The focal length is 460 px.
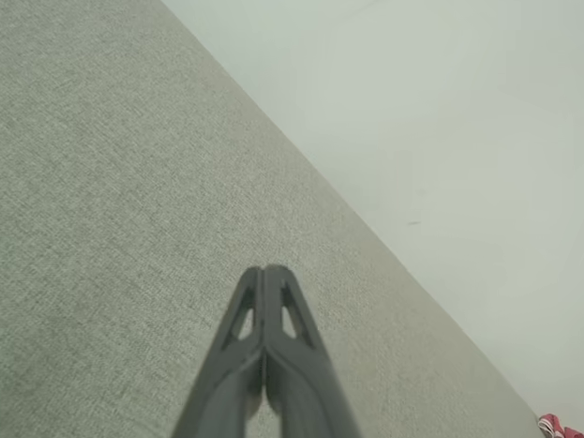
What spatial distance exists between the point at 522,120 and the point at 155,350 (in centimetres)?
58.5

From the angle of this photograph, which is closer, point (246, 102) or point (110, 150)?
point (110, 150)

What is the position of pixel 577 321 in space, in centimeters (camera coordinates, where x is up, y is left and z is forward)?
(-16.6, -46.4, 75.0)

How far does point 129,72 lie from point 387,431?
27.9cm

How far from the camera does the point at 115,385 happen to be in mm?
164

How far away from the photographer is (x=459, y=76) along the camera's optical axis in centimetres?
60.0

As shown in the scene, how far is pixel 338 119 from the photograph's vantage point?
25.05 inches

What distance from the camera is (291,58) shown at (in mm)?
604

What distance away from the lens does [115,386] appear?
0.536 feet

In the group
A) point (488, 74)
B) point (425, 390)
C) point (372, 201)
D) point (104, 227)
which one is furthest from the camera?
point (372, 201)

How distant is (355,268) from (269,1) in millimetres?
371

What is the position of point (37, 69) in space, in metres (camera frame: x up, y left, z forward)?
(0.077, 0.130, 0.229)

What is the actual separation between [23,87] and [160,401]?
16.2 centimetres

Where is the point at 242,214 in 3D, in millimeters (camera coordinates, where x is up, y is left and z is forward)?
(3, 32, 289)

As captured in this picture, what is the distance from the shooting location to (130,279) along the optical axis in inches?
7.66

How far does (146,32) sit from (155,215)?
193 mm

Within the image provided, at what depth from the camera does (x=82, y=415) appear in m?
0.149

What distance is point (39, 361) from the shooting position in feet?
0.488

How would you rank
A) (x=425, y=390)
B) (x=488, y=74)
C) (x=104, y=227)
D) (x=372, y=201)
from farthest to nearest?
(x=372, y=201) → (x=488, y=74) → (x=425, y=390) → (x=104, y=227)

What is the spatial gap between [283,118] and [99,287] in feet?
1.620

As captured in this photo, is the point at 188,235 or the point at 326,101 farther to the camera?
the point at 326,101

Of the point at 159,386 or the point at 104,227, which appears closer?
the point at 159,386

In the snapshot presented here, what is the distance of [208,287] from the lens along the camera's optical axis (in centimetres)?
22.8
